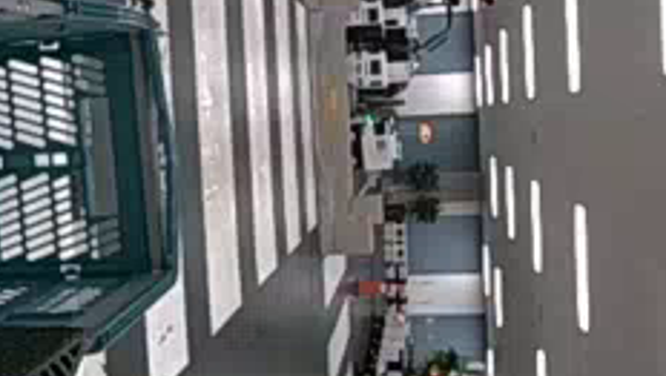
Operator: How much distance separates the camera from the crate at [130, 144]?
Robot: About 0.45 m
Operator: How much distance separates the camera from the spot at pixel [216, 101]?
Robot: About 3.39 m
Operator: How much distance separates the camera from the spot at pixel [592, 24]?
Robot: About 5.50 m
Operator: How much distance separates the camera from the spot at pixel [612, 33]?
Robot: About 4.93 m
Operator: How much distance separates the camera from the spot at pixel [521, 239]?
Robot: About 10.10 m
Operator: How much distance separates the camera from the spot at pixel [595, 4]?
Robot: About 5.33 m
